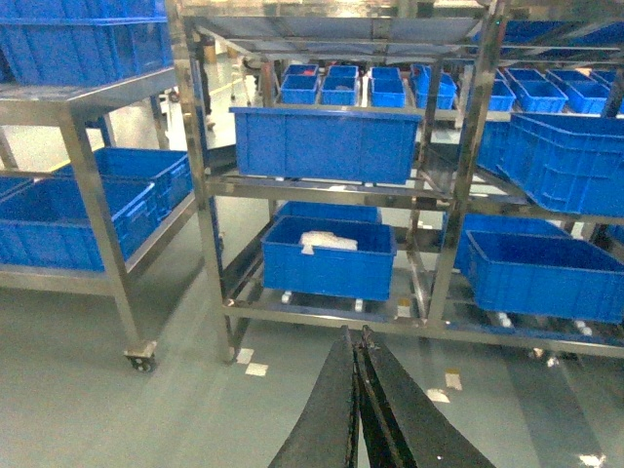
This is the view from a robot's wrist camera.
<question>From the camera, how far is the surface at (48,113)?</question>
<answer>0.893 metres.</answer>
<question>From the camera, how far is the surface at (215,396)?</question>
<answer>1.251 metres.</answer>
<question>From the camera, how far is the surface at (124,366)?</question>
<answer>1.351 metres.</answer>
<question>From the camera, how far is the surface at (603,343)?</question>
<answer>1.128 metres.</answer>
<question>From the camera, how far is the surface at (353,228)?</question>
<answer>1.498 metres.</answer>
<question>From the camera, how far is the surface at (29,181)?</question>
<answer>1.372 metres.</answer>
